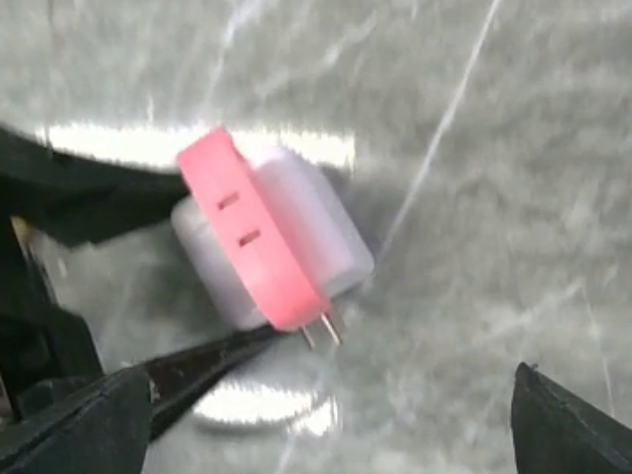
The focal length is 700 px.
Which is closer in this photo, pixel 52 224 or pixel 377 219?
pixel 52 224

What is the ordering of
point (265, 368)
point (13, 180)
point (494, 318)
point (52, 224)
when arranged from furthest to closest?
point (265, 368), point (494, 318), point (52, 224), point (13, 180)

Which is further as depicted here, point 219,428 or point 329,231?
point 219,428

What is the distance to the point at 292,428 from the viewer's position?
1.069ft

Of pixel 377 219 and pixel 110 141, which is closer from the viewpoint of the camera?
pixel 377 219

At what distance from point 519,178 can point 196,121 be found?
5.89 inches

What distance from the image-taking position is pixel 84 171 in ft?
0.817

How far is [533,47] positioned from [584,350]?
0.132 m

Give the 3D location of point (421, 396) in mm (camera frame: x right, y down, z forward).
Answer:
(48, 73, 312)

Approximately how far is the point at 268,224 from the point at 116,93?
17.1 centimetres

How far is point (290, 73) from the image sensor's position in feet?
1.061

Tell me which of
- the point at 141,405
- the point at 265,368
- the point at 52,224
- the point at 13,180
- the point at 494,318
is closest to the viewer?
the point at 141,405

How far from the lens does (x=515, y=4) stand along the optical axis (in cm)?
30.1

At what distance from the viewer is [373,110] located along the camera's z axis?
1.034 feet

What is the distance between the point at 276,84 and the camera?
12.80 inches

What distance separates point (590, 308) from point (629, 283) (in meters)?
0.019

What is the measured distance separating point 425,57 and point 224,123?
96 millimetres

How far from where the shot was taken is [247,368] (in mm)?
330

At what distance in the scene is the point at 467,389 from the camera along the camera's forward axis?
0.308 meters

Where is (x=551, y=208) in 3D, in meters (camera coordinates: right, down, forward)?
(0.102, -0.012, 0.299)

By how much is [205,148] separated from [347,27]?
13.3cm

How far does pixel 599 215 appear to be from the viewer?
295 millimetres

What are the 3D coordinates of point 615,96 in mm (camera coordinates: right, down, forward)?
(126, -59, 293)
